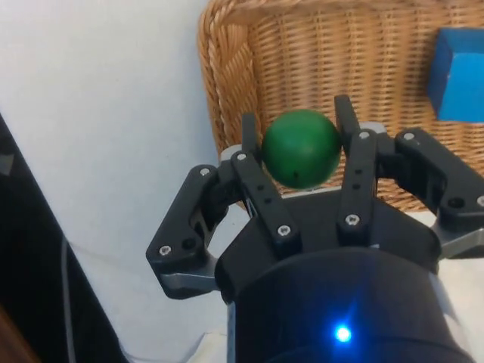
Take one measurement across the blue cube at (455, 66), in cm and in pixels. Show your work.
True size ≈ 6.7 cm
Opposite edges: (455, 28), (455, 121)
Size in pixels = 121 - 28 = 93 px
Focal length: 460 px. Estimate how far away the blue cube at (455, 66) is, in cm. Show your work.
Distance = focal length × true size / size in pixels = 460 × 6.7 / 93 = 33.1 cm
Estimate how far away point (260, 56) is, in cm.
36.4
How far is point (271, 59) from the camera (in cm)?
36.4
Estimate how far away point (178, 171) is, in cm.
46.8
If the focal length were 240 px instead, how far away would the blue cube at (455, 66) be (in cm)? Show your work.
Distance = focal length × true size / size in pixels = 240 × 6.7 / 93 = 17.3 cm
